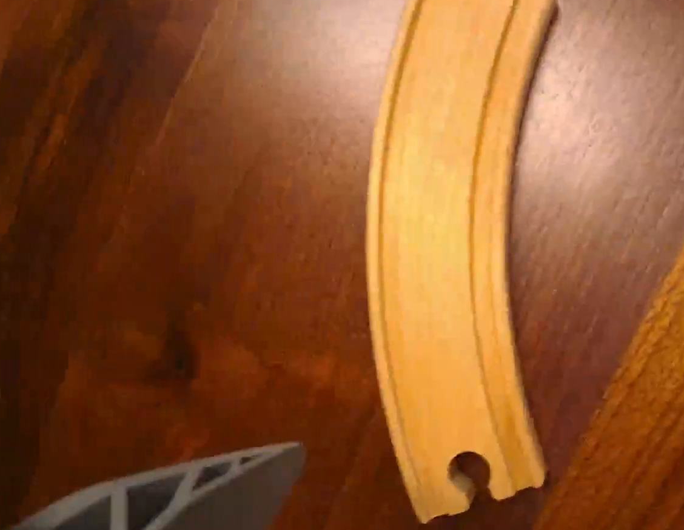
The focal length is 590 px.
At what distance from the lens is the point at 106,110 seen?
218 millimetres

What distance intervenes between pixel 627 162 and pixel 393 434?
10.5 centimetres

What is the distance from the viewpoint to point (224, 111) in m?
0.202

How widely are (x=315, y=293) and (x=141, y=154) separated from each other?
78 millimetres

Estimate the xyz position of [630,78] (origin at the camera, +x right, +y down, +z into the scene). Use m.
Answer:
(0.081, -0.055, 0.156)

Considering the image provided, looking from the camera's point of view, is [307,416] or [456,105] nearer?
[456,105]

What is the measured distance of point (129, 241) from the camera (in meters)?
0.215

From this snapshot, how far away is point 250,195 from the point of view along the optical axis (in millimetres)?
198

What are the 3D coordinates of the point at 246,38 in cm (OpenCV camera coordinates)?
(-3.2, -7.3, 19.9)

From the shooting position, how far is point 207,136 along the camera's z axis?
0.204 meters

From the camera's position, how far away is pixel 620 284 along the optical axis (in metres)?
0.157

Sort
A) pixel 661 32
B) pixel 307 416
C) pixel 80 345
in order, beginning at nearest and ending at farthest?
pixel 661 32 → pixel 307 416 → pixel 80 345

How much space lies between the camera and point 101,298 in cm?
21.9

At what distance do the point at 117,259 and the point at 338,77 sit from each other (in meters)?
0.098

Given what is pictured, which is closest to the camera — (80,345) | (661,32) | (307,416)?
(661,32)

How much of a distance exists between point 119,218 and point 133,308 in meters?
0.031

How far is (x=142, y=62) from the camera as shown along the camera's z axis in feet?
0.700

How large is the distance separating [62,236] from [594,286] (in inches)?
7.26

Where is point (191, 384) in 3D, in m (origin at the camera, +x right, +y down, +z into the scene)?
(-0.051, 0.040, 0.206)

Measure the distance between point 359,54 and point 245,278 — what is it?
79mm

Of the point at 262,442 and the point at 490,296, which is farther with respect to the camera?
the point at 262,442

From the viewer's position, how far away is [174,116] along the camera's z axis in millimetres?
208
